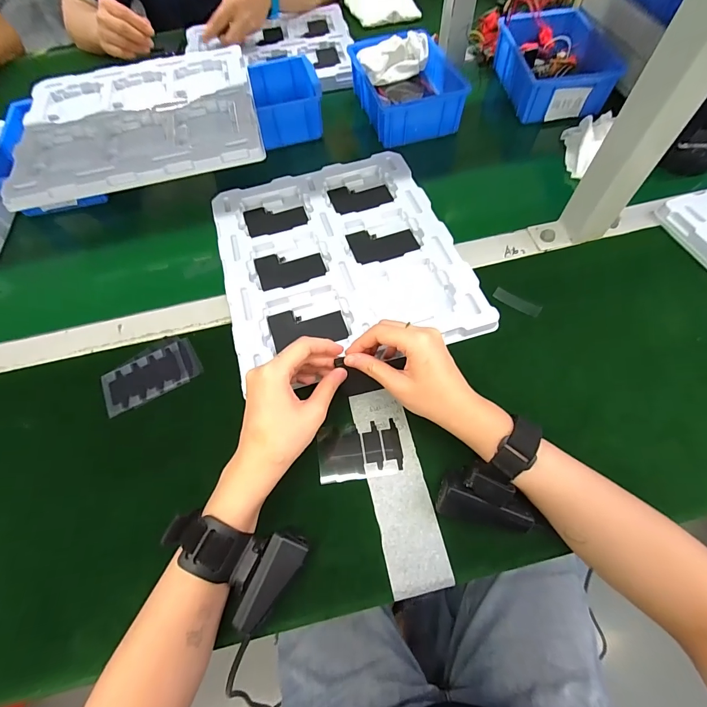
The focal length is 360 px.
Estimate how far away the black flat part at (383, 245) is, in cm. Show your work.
Opposite edges: (350, 249), (417, 240)
True size ≈ 8.3 cm
Size in pixels = sqrt((417 - 350)^2 + (249 - 240)^2) = 68 px
Depth = focal length * true size / size in pixels = 360 * 8.3 / 68 = 43.9 cm
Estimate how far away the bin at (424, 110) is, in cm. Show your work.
Opposite edges: (360, 105), (468, 81)
True size ≈ 17.0 cm
Size in pixels = sqrt((468 - 360)^2 + (105 - 81)^2) = 111 px
Depth = focal length * true size / size in pixels = 360 * 17.0 / 111 = 55.1 cm
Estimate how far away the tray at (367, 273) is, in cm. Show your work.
Opposite edges: (238, 371), (499, 315)
True size ≈ 32.6 cm
Size in pixels = sqrt((499 - 238)^2 + (371 - 315)^2) = 267 px
Depth = focal length * true size / size in pixels = 360 * 32.6 / 267 = 44.0 cm
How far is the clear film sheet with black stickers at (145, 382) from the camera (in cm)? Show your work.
Opposite edges: (103, 398), (196, 352)
True size ≈ 11.0 cm
Size in pixels = sqrt((196 - 103)^2 + (398 - 352)^2) = 104 px
Depth = focal length * true size / size in pixels = 360 * 11.0 / 104 = 38.1 cm
